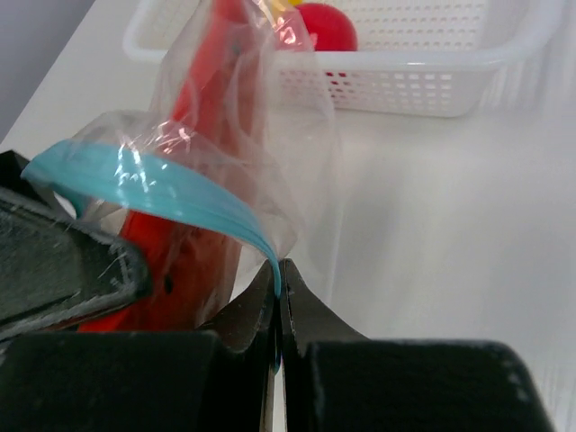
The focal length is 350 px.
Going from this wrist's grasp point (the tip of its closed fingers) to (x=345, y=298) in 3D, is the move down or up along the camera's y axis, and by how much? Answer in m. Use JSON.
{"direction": "down", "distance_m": 0.042}

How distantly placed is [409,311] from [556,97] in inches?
8.25

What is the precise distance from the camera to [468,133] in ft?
0.961

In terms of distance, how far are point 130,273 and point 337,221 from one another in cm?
23.8

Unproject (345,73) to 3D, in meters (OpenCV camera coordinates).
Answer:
(0.043, -0.110, 0.266)

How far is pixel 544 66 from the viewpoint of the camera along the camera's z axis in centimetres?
29.3

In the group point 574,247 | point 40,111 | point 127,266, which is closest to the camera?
point 127,266

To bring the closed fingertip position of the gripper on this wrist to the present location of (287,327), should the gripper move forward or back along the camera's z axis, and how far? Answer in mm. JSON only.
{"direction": "back", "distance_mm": 68}

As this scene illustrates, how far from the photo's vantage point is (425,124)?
0.310m

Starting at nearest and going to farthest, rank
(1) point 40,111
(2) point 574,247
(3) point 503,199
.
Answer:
(2) point 574,247 < (3) point 503,199 < (1) point 40,111

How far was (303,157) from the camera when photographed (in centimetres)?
30.8

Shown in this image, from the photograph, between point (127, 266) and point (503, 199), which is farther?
point (503, 199)

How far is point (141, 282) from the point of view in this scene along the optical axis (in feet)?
0.250

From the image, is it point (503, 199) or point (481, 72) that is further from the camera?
point (503, 199)

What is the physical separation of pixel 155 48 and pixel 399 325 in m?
0.341

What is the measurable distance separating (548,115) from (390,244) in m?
0.162

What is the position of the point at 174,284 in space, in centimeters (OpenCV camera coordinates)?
(-3.2, 1.9, 10.0)

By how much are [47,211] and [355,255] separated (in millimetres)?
237

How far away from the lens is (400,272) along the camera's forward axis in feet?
0.882

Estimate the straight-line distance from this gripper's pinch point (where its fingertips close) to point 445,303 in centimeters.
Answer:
15.9

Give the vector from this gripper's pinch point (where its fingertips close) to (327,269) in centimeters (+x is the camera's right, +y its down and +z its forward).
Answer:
(3.6, 2.1, 13.9)

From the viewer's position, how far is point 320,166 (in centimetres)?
31.3

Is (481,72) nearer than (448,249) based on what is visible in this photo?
Yes

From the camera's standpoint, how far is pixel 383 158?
1.017 feet

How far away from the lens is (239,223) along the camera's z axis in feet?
0.355

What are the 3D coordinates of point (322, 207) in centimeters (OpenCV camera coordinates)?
(3.0, -1.0, 30.4)

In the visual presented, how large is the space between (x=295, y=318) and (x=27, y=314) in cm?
5.7
